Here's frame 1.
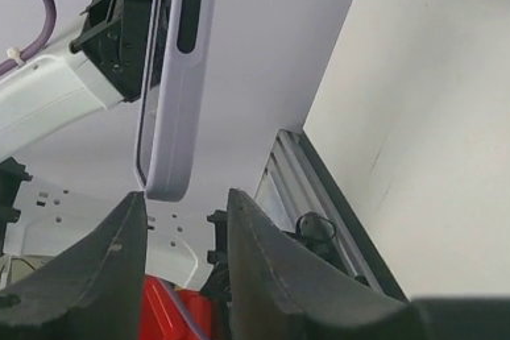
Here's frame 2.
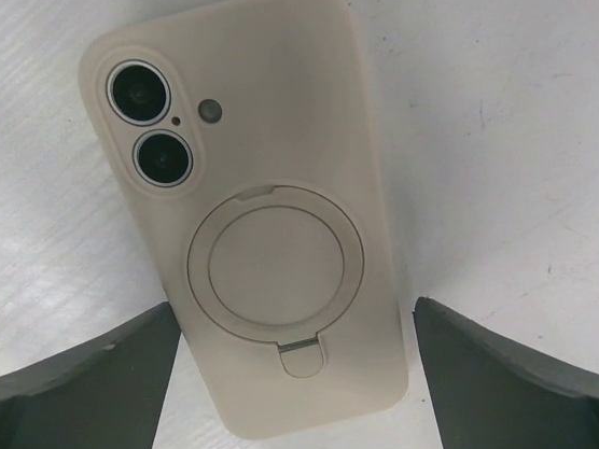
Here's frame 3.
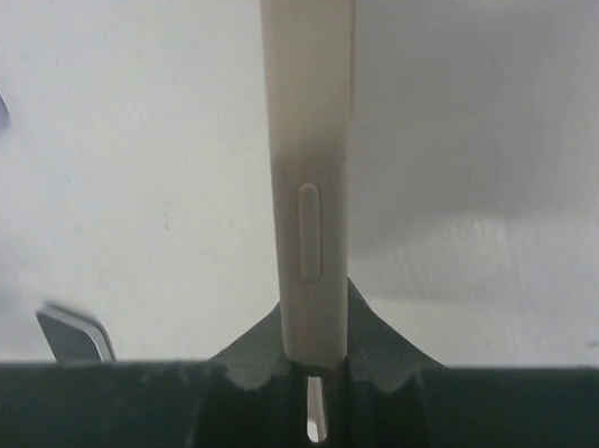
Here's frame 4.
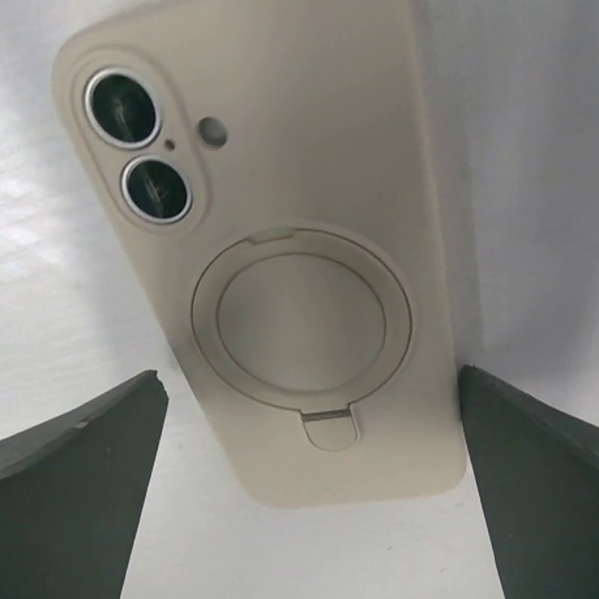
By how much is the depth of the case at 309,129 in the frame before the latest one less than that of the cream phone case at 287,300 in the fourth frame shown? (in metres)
0.062m
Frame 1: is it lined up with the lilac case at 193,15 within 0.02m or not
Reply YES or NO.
NO
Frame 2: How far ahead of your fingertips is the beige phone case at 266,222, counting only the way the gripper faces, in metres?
Around 0.005m
